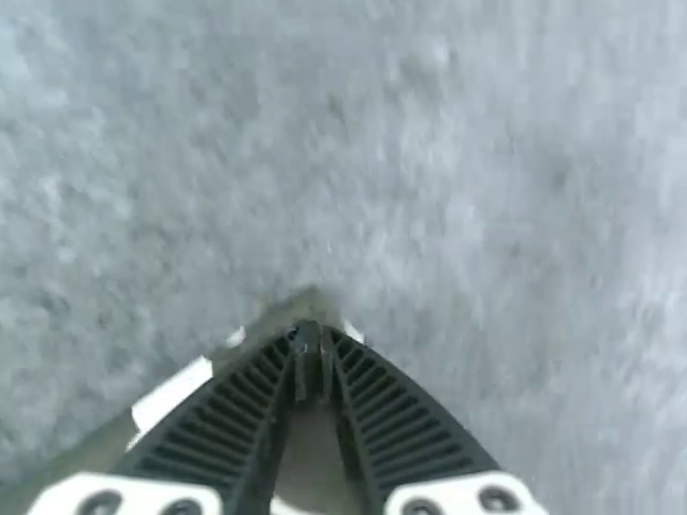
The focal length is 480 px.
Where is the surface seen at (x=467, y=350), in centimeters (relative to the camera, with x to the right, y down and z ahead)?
(3.5, 2.8, 14.8)

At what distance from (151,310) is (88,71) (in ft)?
0.205

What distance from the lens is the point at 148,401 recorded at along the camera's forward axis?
0.438 feet

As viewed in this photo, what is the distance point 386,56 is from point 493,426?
116 millimetres

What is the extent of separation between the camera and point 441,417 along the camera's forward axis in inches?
3.74

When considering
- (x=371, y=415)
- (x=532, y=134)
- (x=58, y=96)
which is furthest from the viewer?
(x=532, y=134)

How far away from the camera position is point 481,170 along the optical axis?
14.1 cm

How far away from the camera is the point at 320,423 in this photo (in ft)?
0.419

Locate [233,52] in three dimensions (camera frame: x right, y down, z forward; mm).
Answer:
(-31, -53, 125)

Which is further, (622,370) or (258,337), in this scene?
(622,370)

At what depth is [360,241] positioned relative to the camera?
0.138m

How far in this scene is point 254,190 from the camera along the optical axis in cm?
13.1

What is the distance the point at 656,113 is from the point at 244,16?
0.405 feet

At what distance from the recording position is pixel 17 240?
0.123 m

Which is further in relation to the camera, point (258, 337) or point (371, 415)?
point (258, 337)

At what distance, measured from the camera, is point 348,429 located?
0.322ft

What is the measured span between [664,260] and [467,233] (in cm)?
6.8
